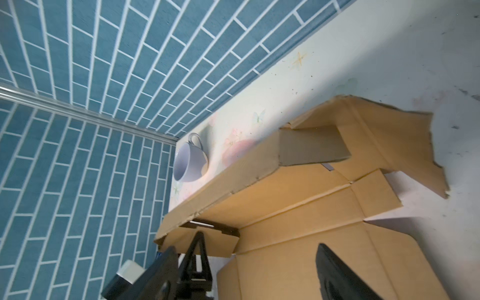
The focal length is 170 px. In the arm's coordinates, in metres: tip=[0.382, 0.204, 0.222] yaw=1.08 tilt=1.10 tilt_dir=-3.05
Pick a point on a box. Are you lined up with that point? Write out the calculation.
Box: at (295, 196)
Where the gripper would land if lowered straight down: (358, 238)
Offset right in the image ~ -0.070 m
Offset up in the image ~ 0.056 m
Image right, in the arm's axes = (cos(yaw), sin(yaw)) = (cos(1.08), sin(1.08)) = (0.471, 0.882)
Image up, in the arm's axes = (-sin(yaw), cos(yaw)) = (-0.882, 0.471)
Move = offset right * image right + offset up * image up = -0.070 * (0.471, 0.882) + 0.056 * (-0.882, 0.471) = (-0.082, -0.035) m
Goal = tip + move = (0.382, 0.204) + (-0.082, -0.035) = (0.300, 0.169) m
Distance to move = sqrt((-0.082)**2 + (-0.035)**2) = 0.089 m
Lined up (within 0.02 m)? 0.089 >= 0.02, so no
